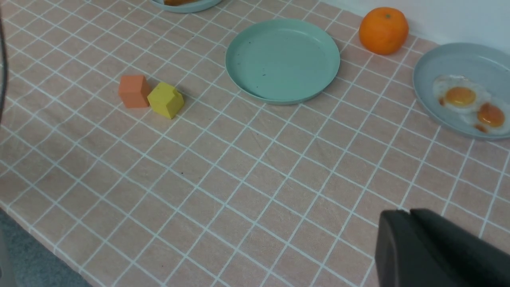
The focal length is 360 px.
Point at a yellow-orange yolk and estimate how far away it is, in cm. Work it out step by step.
Location: (461, 97)
Opposite edges: (445, 96), (475, 96)
Apparent span = 475 - 445 = 30 px
Real span ≈ 4.3 cm
Distance = focal length × real span / apparent span = 360 × 4.3 / 30 = 51.6 cm
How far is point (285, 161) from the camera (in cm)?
50.7
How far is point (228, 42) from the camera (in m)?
0.640
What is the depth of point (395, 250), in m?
0.090
